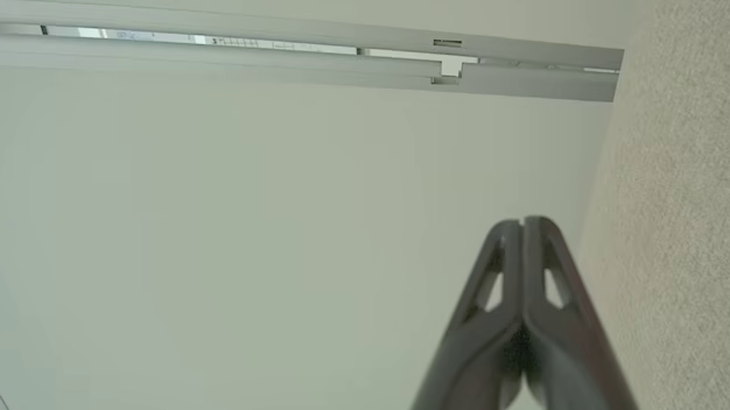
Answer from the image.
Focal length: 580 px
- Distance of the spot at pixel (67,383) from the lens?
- 103.9 cm
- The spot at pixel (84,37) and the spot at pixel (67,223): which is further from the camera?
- the spot at pixel (67,223)
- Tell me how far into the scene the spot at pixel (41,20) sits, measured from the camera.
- 71.8 cm
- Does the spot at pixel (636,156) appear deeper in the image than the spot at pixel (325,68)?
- no
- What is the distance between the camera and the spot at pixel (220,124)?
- 74.4 cm
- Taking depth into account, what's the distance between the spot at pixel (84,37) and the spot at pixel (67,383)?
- 59.2 cm
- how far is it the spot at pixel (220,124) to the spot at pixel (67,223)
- 27.4 cm
